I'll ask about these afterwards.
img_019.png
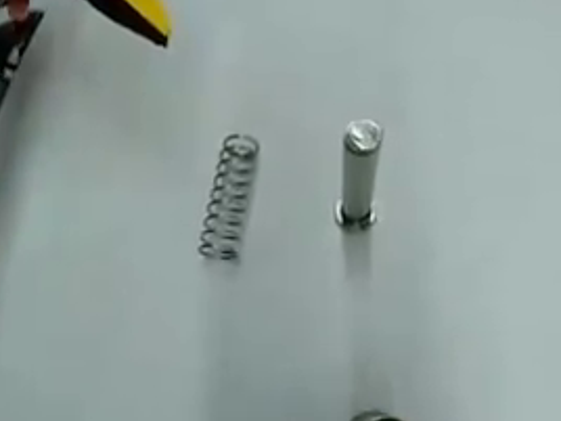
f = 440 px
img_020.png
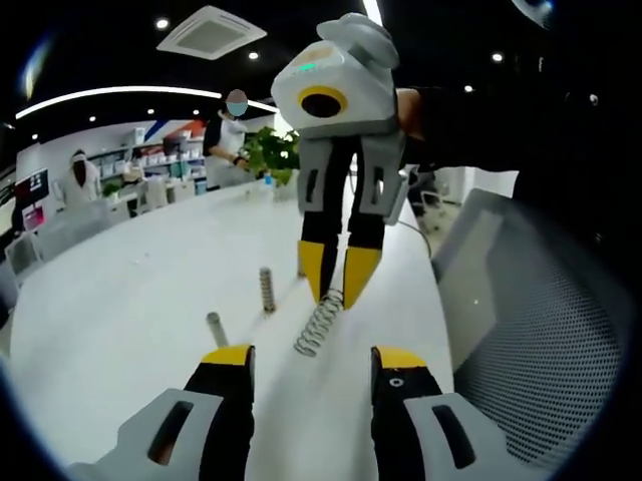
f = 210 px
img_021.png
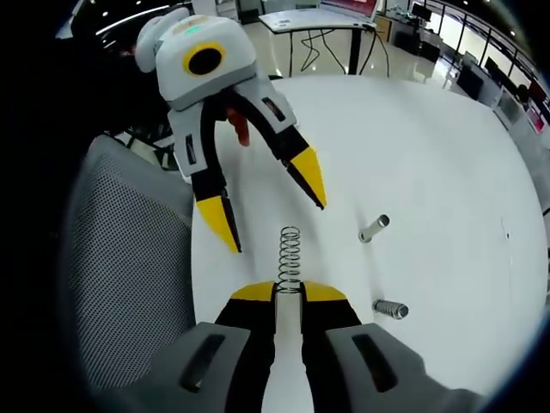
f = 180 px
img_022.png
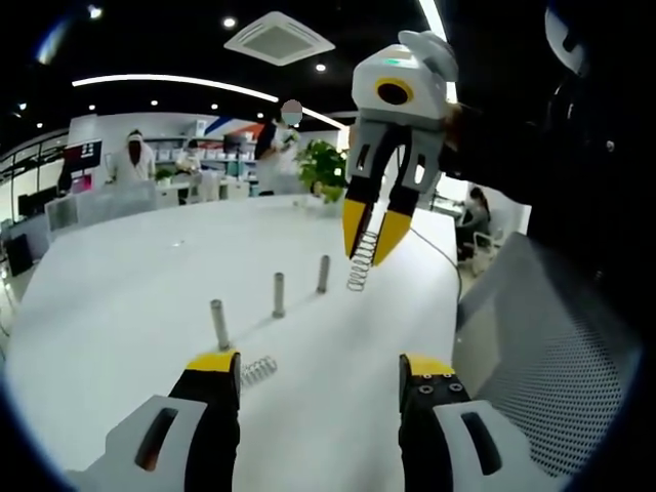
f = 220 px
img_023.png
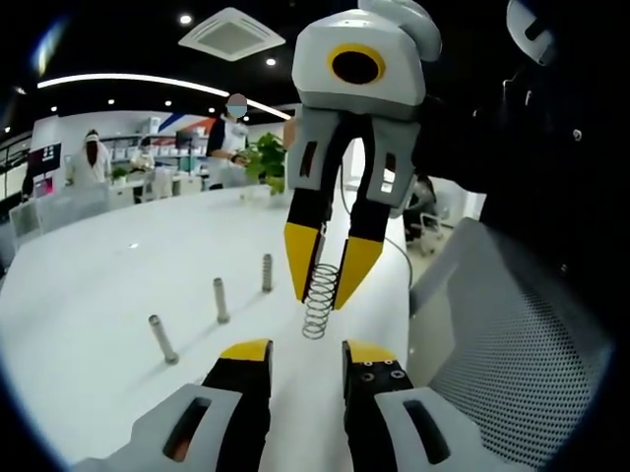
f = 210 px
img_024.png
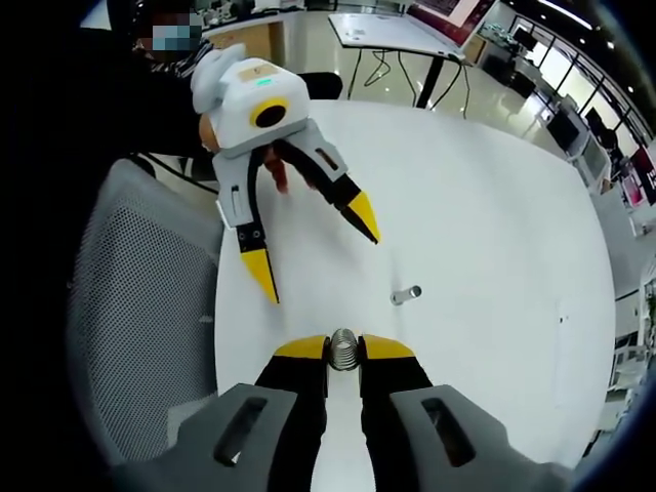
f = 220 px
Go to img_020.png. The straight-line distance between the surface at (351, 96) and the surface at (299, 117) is 41 mm.
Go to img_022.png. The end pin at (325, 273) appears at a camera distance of 320 mm.
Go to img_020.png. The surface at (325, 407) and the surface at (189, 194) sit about 3373 mm from each other.
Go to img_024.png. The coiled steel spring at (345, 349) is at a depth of 103 mm.
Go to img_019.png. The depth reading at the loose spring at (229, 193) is 191 mm.
